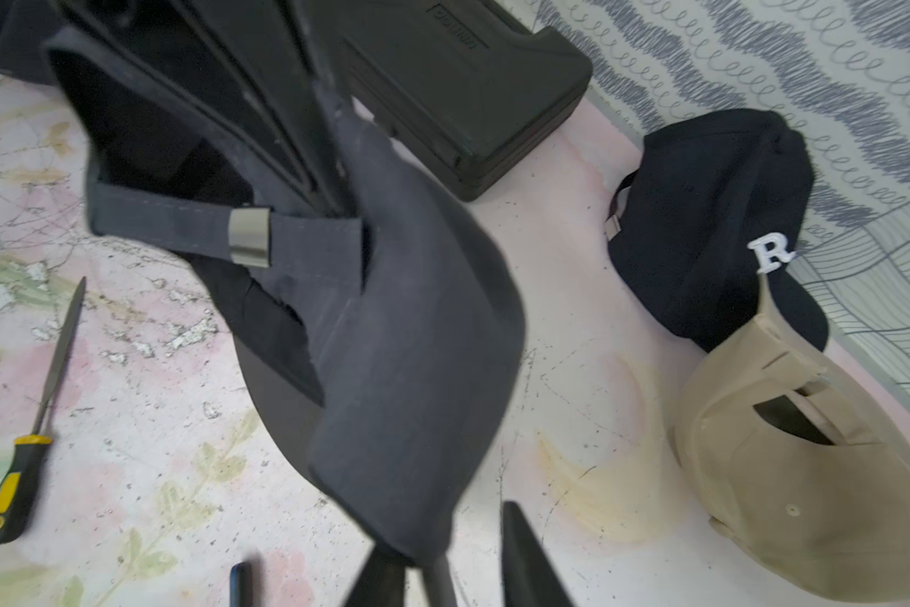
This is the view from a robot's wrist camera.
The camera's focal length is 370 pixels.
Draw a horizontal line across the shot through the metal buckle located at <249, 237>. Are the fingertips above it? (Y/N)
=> N
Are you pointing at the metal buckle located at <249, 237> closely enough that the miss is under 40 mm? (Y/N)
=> N
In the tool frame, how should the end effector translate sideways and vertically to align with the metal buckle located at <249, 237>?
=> 5.6 cm left and 6.2 cm up
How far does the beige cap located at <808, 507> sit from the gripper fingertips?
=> 35.5 cm
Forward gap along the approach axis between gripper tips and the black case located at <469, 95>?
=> 31.7 cm
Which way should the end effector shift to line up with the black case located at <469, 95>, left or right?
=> Right
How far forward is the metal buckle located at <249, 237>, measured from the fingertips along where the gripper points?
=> 3.5 cm
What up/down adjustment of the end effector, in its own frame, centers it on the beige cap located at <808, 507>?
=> 16.7 cm down
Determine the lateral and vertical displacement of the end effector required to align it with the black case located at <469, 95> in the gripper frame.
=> 1.5 cm right and 10.9 cm up
